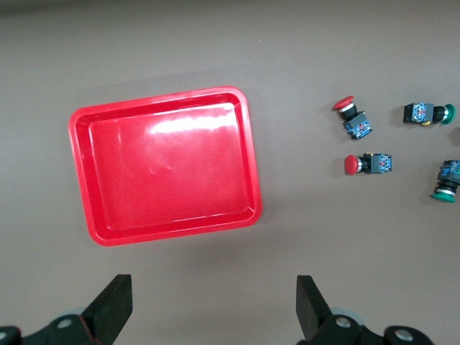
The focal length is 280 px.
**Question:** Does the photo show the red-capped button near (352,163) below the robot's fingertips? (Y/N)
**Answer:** N.

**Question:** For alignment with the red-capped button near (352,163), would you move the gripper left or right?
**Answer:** That's right.

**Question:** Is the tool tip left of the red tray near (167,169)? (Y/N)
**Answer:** N

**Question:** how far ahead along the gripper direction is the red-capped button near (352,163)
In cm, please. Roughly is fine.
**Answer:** Approx. 36cm.

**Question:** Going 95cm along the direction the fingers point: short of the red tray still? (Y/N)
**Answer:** N

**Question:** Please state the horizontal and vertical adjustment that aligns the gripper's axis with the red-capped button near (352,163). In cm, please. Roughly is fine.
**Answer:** Go 23cm right and 5cm up.

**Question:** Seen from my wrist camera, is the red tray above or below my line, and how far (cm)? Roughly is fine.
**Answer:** Go 4cm up.

